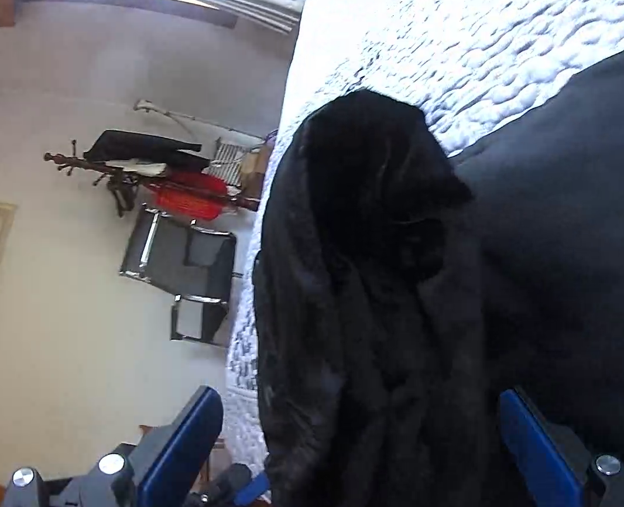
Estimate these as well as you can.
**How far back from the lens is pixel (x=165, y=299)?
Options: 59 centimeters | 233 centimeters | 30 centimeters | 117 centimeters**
233 centimeters

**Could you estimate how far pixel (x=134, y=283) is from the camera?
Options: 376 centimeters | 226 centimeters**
226 centimeters

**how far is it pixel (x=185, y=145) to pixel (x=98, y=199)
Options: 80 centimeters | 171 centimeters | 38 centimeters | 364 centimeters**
80 centimeters

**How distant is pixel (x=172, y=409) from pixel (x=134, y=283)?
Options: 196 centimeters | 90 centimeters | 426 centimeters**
90 centimeters

